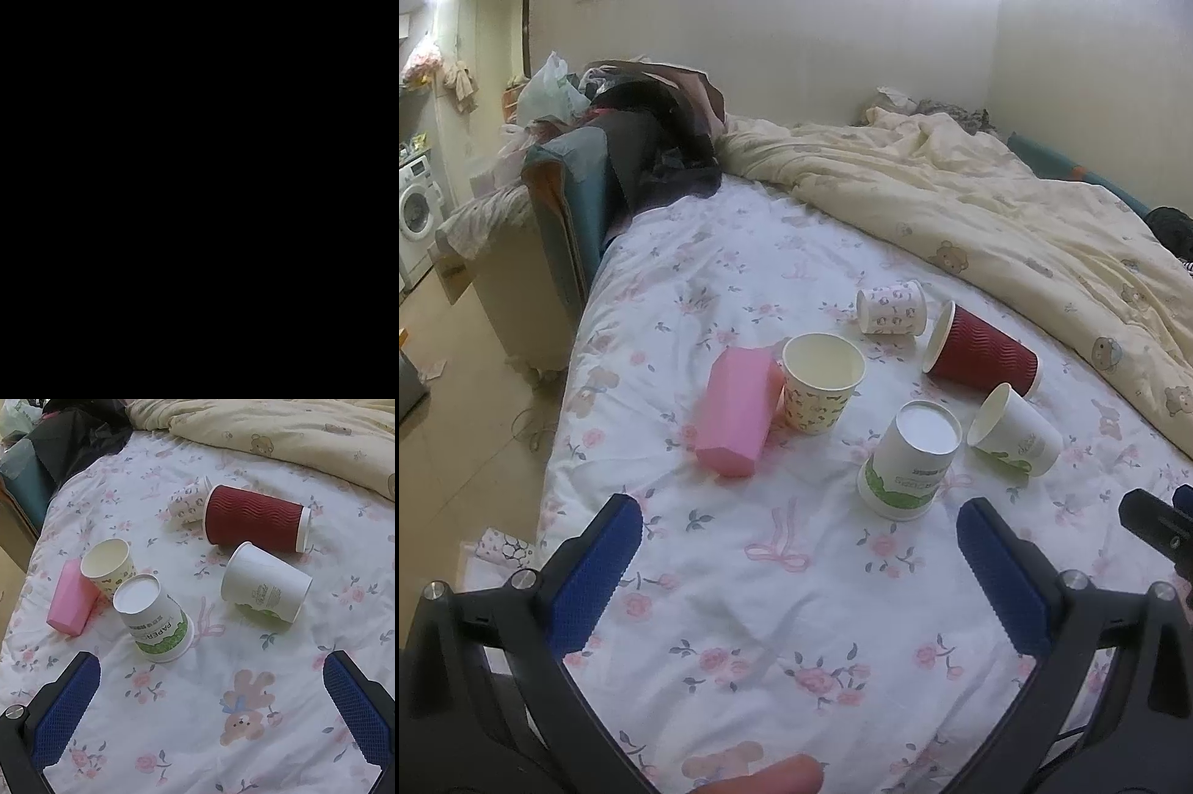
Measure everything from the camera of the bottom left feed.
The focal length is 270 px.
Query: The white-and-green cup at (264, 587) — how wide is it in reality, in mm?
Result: About 58mm.
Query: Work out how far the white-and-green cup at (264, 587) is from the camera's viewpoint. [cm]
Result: About 26.3cm.
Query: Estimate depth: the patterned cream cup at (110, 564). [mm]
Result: About 326mm.
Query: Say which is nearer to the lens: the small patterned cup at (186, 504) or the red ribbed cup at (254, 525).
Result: The red ribbed cup.
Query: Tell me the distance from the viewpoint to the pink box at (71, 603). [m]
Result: About 0.327m.
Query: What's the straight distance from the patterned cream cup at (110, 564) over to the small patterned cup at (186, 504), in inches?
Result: About 6.1in.
